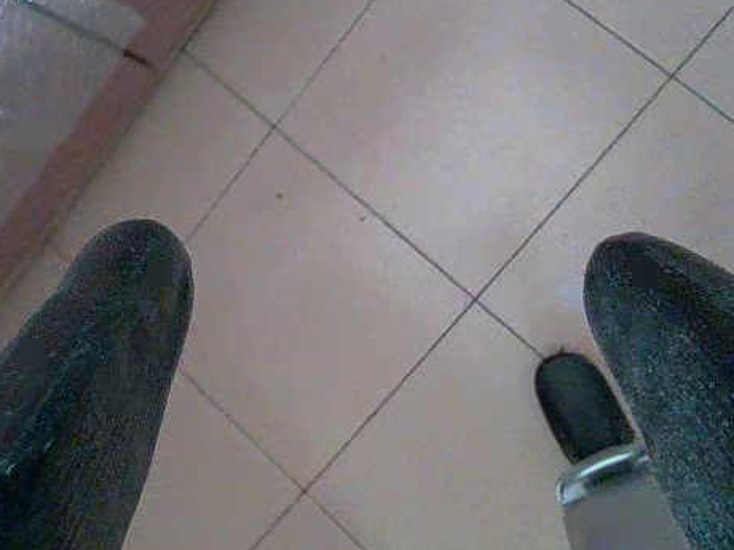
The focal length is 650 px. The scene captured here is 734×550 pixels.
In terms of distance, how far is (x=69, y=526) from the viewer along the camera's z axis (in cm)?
6.4

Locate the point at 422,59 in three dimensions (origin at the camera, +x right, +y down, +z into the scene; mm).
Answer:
(60, -236, 686)

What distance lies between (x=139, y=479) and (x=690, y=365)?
70 mm

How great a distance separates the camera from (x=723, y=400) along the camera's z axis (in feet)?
0.228

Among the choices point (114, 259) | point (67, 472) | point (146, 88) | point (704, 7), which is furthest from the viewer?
point (146, 88)

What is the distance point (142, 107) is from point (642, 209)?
0.580 meters

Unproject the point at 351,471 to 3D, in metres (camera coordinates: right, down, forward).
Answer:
(-0.018, 0.221, 0.737)

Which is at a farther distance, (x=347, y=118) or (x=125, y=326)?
(x=347, y=118)

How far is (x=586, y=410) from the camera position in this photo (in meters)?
0.631

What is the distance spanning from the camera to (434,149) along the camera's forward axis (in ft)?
2.264

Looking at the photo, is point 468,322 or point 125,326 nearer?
point 125,326

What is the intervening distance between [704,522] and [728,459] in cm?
1.1

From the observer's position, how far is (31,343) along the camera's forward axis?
0.068m

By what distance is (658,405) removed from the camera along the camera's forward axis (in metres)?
0.083

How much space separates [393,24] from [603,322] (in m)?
0.657

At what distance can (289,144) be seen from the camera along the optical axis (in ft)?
2.393

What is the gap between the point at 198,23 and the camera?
2.374ft

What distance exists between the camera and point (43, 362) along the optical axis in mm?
65

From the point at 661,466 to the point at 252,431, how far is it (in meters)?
0.724

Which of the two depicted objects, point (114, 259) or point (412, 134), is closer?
point (114, 259)

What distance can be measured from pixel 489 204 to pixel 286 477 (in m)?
0.394

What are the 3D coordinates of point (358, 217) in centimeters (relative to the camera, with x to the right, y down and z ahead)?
(-1.1, -6.5, 71.7)

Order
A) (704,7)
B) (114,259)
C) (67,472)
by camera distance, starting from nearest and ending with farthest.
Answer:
1. (67,472)
2. (114,259)
3. (704,7)
